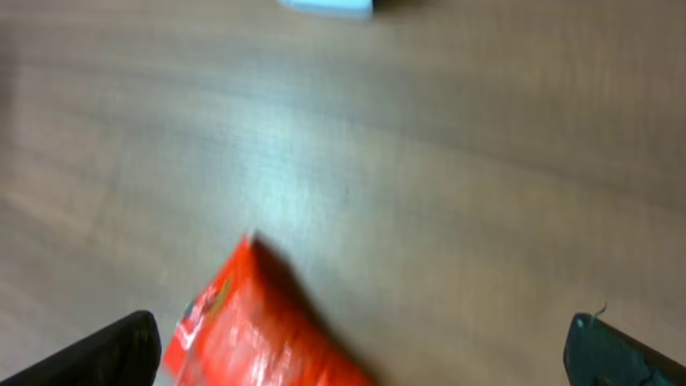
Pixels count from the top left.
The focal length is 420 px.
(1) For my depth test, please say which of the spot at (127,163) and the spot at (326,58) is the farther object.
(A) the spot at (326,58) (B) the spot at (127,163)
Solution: (B) the spot at (127,163)
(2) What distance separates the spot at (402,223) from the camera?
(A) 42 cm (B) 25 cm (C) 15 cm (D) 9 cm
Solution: (B) 25 cm
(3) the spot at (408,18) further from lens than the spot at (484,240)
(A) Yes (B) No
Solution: (A) Yes
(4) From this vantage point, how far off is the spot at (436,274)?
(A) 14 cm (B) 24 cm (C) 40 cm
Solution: (B) 24 cm
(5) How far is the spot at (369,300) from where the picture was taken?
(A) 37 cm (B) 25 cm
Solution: (B) 25 cm
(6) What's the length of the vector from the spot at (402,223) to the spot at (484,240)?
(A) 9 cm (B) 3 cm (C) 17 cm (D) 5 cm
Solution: (D) 5 cm
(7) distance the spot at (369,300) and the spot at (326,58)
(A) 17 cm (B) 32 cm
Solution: (A) 17 cm
